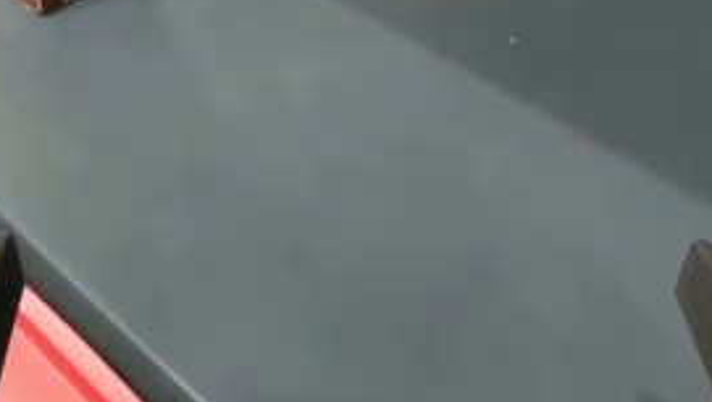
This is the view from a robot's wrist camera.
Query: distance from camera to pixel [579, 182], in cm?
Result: 23.8 centimetres.
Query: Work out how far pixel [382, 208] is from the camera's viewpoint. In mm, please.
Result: 225 millimetres.
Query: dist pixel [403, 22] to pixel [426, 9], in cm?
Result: 1.2 centimetres.
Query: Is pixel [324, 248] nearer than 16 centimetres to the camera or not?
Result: No.
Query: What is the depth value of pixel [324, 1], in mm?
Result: 298 millimetres.
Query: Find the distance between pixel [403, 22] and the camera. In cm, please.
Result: 29.1 centimetres.
